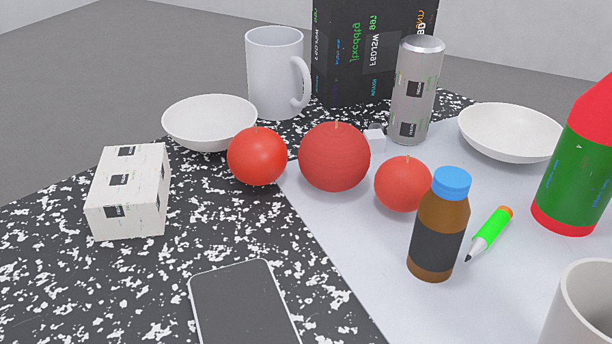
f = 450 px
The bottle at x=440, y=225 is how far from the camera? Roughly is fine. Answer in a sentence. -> The range from the camera to the bottle at x=440, y=225 is 15 inches.
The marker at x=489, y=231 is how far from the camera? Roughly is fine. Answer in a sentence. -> The range from the camera to the marker at x=489, y=231 is 18 inches.
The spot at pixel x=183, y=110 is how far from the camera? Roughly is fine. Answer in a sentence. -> The range from the camera to the spot at pixel x=183, y=110 is 24 inches.
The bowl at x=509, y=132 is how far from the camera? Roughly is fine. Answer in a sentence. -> The range from the camera to the bowl at x=509, y=132 is 24 inches.
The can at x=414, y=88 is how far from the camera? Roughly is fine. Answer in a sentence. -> The range from the camera to the can at x=414, y=88 is 21 inches.
